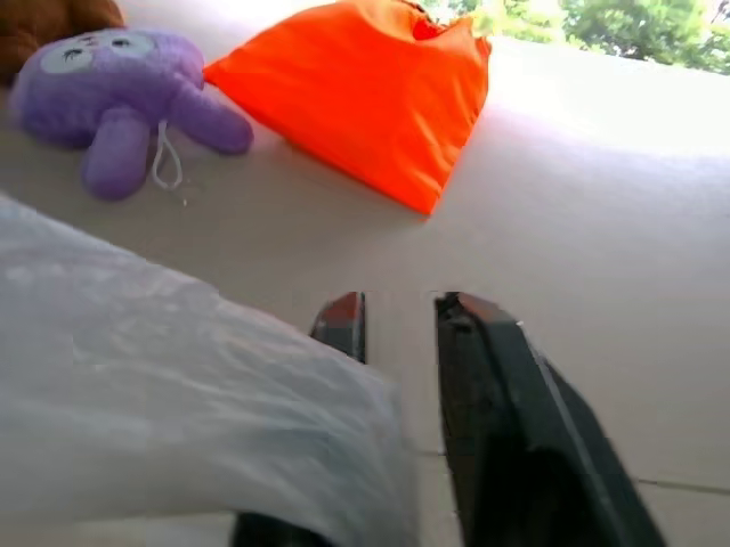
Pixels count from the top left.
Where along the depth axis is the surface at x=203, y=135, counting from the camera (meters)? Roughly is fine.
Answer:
0.26 m
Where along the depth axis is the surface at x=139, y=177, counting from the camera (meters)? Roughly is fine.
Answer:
0.24 m
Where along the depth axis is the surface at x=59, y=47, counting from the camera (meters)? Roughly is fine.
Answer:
0.24 m
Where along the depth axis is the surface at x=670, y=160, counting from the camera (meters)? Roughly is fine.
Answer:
0.32 m
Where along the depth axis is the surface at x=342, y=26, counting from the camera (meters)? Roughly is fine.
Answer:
0.28 m
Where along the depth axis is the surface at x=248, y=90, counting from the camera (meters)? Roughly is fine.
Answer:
0.27 m
